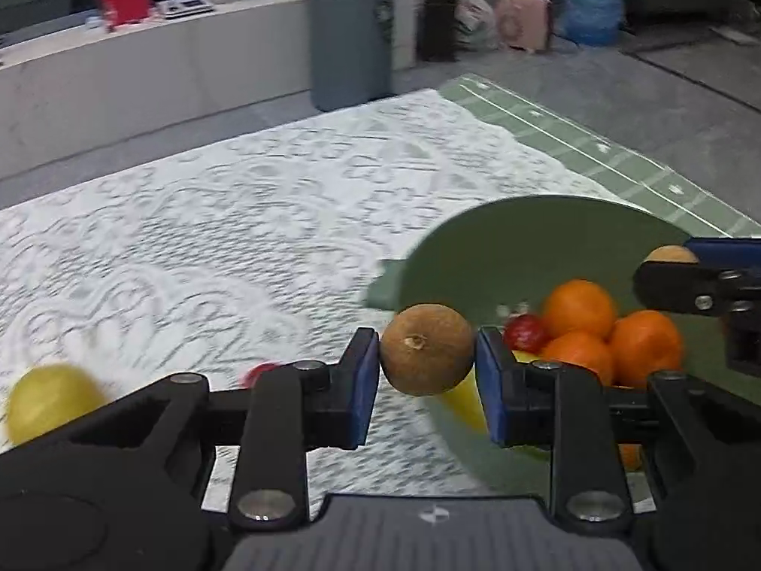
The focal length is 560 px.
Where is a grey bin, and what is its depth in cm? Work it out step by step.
Pixel: (350, 37)
Opposite edges: (308, 37), (392, 37)
Span in the image = 392 − 308 = 84 px
Real span ≈ 23.7 cm
Depth = focal length × real span / span in the image = 560 × 23.7 / 84 = 158.0 cm
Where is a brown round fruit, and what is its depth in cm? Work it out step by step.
Pixel: (428, 348)
Opposite edges: (423, 395), (430, 303)
Span in the image = √((430 − 423)² + (395 − 303)²) = 92 px
Real span ≈ 2.4 cm
Depth = focal length × real span / span in the image = 560 × 2.4 / 92 = 14.6 cm
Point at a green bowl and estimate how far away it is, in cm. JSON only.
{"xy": [505, 232], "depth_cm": 33.6}
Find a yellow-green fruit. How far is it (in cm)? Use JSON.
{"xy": [51, 397], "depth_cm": 21.3}
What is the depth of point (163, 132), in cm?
147.3
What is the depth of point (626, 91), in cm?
190.0
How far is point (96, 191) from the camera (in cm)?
46.3
